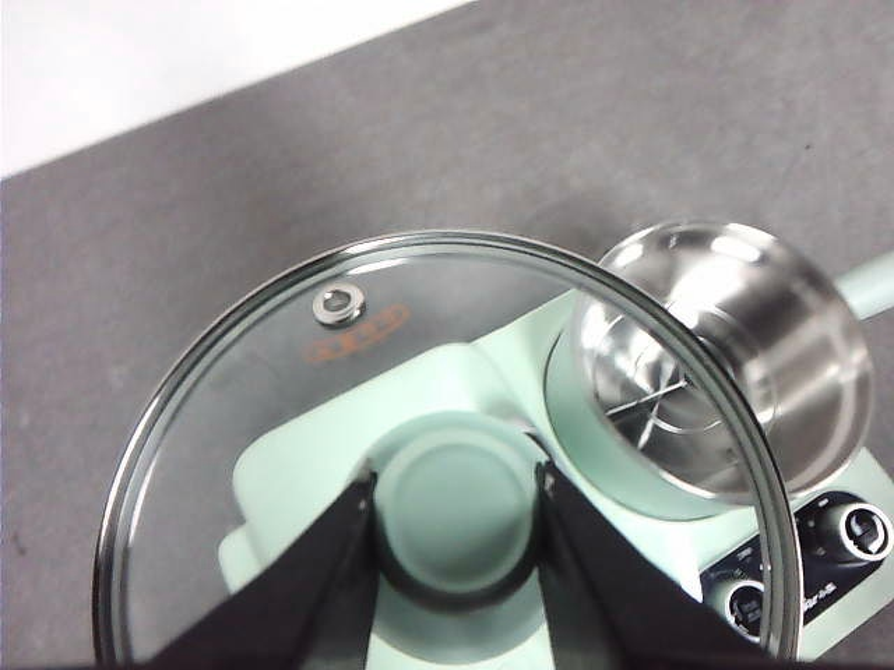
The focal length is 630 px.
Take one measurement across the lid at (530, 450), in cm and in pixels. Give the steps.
True size ≈ 14.9 cm
Edges: (126, 450), (767, 450)
Size in pixels = 767 − 126 = 641 px
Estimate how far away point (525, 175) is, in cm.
53.5
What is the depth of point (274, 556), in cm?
32.9
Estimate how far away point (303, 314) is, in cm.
17.4
